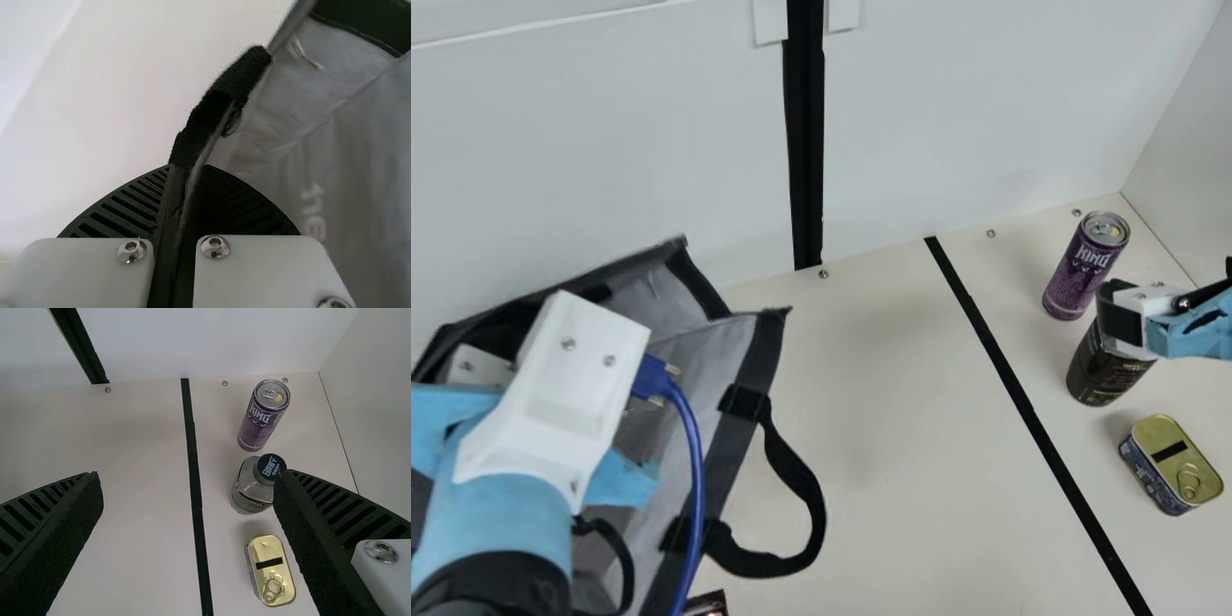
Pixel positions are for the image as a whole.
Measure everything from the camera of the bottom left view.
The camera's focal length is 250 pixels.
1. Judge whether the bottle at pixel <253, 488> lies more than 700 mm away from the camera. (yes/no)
No
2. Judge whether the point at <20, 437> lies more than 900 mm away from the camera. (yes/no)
No
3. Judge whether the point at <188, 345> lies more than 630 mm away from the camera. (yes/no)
No
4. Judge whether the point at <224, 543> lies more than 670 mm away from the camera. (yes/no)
No
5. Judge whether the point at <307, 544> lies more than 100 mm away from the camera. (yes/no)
No
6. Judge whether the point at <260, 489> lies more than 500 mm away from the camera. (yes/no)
No
